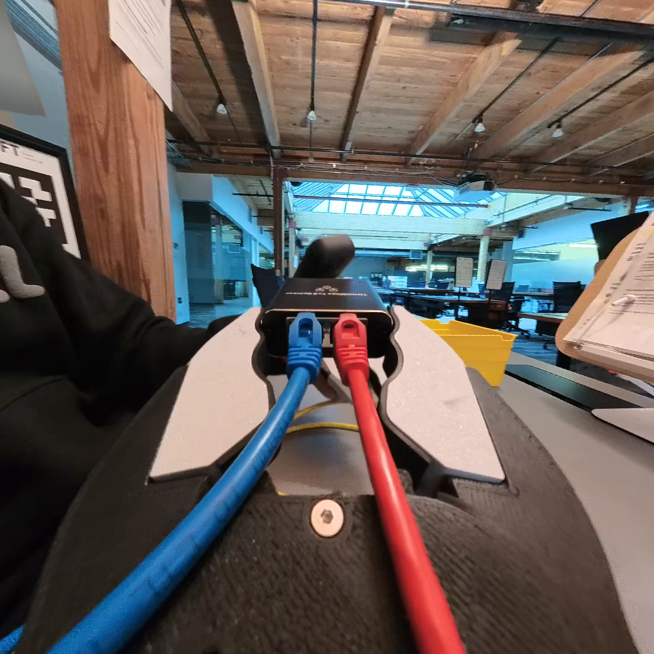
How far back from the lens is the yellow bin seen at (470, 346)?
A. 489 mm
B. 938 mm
A.
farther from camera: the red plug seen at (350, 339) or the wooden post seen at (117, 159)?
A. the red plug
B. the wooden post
B.
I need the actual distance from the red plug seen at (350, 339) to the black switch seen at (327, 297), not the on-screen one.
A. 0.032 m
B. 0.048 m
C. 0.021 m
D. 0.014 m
A.
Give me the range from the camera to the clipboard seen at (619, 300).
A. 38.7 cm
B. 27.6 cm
A.
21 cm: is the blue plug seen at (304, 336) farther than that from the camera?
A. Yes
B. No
B.
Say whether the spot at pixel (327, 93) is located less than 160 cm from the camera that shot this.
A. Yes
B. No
B.
